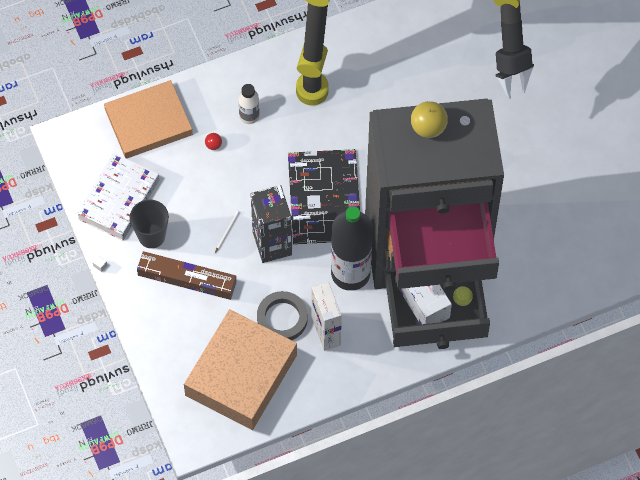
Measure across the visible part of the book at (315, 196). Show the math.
Real size ≈ 15.4 cm
Edge pixels: (290, 198), (358, 194)
Apparent size = √((358 − 290)² + (198 − 194)²) = 68 px
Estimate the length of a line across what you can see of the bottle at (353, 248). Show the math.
Real size ≈ 8.4 cm
Edge pixels: (332, 247), (371, 249)
Apparent size = √((371 − 332)² + (249 − 247)²) = 39 px
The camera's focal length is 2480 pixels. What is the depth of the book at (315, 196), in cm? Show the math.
Distance = focal length × real size ÷ apparent size = 2480 × 15.4 ÷ 68 = 561.6 cm
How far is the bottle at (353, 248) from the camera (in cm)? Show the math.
Distance = focal length × real size ÷ apparent size = 2480 × 8.4 ÷ 39 = 534.2 cm
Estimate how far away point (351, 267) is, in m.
5.399
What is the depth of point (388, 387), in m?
5.417
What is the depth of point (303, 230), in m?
5.565
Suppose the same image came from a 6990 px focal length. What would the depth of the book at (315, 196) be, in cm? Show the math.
Distance = focal length × real size ÷ apparent size = 6990 × 15.4 ÷ 68 = 1583.0 cm
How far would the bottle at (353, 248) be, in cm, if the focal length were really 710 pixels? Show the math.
Distance = focal length × real size ÷ apparent size = 710 × 8.4 ÷ 39 = 152.9 cm
